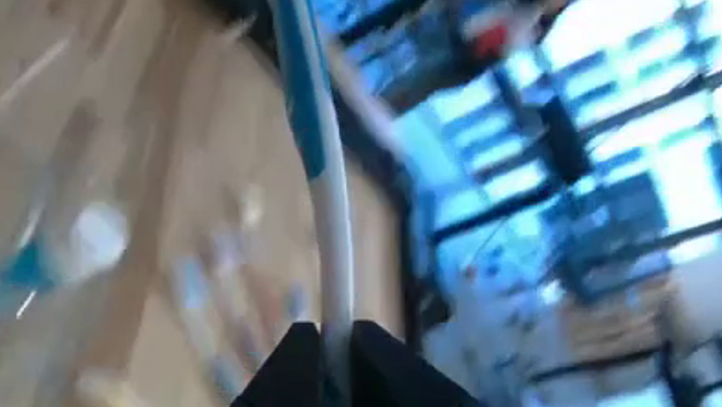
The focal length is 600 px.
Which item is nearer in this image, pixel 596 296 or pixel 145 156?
pixel 145 156

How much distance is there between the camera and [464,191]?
13.873 feet

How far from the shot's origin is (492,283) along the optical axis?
4.177m

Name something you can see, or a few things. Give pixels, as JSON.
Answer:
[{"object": "blue-and-white toothbrush", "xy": [310, 114]}]

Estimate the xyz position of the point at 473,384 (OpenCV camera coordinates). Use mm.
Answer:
(614, 998, 3314)

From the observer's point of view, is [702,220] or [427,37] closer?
[427,37]

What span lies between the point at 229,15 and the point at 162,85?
0.137 metres

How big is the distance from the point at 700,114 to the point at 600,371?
161.7 centimetres

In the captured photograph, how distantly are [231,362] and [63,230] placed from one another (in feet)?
0.667

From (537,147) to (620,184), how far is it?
1.223m

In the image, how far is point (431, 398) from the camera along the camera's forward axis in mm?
74

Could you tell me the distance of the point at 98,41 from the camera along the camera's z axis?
0.387 metres

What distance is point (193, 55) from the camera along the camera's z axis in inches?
19.08

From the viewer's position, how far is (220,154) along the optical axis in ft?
1.522

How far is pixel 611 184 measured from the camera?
156.67 inches

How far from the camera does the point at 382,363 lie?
8.5 cm

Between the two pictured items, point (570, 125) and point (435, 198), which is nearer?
point (570, 125)

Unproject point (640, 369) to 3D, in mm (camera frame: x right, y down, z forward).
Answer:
(1629, 982, 3649)
